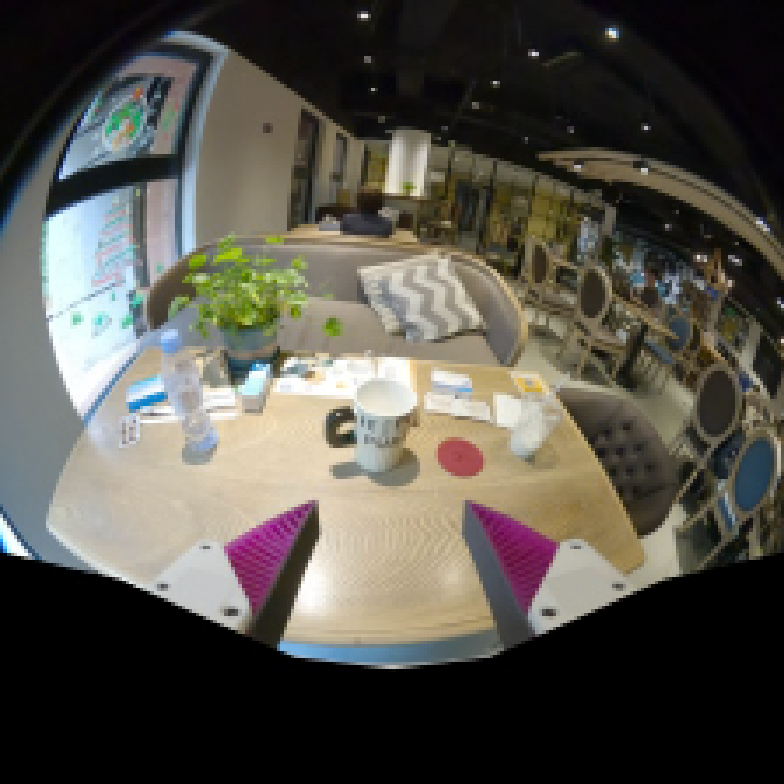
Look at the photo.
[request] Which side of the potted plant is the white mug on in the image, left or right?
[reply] right
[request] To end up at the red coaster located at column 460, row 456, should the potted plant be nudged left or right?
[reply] right
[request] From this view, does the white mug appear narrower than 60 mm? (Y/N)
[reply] N
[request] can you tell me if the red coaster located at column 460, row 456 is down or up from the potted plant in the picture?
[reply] down
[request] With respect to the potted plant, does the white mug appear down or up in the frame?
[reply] down
